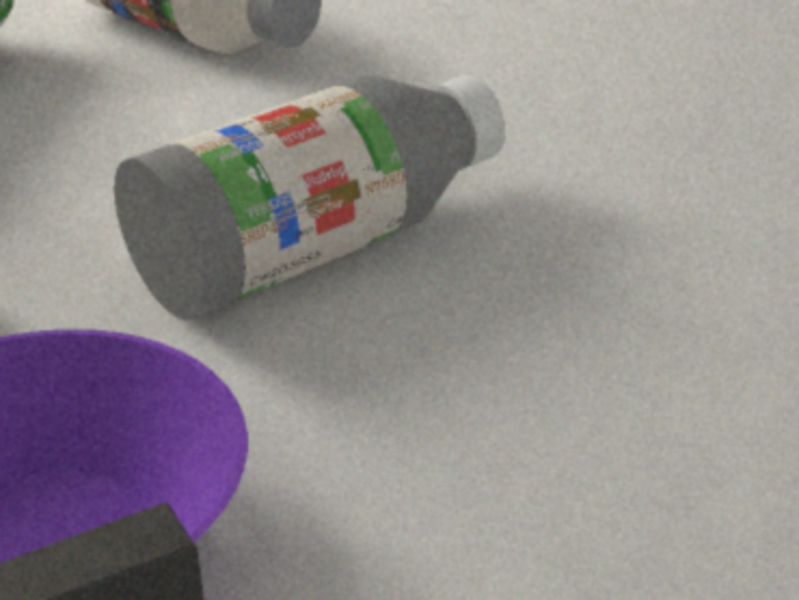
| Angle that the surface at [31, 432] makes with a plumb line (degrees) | 44° |
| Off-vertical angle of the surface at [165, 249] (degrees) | 0° |
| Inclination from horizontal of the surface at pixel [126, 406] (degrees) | 47° |
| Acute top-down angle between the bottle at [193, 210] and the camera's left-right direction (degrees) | 38° |
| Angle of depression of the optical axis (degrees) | 35° |
